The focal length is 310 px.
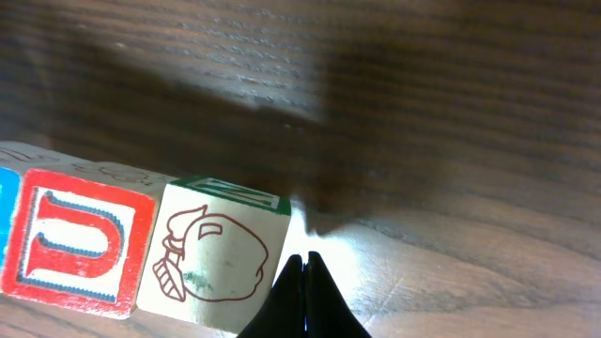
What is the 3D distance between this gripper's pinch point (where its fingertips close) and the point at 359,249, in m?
0.02

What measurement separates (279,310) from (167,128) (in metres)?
0.07

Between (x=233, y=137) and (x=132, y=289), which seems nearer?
(x=132, y=289)

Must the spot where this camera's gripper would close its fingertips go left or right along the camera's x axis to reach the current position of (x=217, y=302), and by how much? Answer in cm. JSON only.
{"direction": "left", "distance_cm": 1.8}

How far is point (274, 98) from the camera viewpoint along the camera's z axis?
9.2 centimetres

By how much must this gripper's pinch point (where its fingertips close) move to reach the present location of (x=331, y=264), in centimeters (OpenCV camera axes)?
(1.2, 0.0, 1.4)

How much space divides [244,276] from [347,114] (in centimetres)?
5.3

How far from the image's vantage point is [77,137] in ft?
0.36

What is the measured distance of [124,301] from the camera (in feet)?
0.23

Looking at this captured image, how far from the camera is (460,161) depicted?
89 millimetres

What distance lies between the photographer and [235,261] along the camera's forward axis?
6.7 centimetres

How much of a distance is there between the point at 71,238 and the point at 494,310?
12.9 centimetres

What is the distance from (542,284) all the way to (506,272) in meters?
0.01

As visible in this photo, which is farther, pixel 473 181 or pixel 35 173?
pixel 473 181

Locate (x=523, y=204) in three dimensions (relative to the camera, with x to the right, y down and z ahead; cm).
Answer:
(6.7, 1.1, 9.0)

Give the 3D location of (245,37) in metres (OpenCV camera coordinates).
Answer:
(-0.015, -0.038, 0.087)

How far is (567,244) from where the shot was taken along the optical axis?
0.09 m

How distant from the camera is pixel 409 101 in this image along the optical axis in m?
0.09

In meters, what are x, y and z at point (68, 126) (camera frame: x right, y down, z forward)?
(-0.082, -0.015, 0.108)

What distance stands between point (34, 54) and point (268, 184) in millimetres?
89

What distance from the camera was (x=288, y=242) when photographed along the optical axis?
0.11 m

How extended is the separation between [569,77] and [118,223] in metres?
0.12

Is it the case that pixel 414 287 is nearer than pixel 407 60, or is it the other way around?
pixel 407 60

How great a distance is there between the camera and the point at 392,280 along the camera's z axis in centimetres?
10.7
